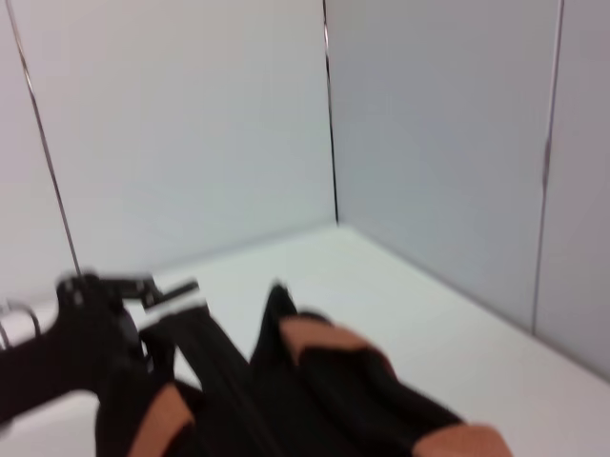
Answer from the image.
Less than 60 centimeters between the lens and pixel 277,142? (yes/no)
no
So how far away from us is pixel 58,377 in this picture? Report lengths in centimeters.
35.0 centimeters
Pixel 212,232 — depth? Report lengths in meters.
0.817 meters
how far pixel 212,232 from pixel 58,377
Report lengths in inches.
18.7 inches
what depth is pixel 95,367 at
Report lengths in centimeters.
34.8 centimeters
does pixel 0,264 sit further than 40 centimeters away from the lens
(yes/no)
yes
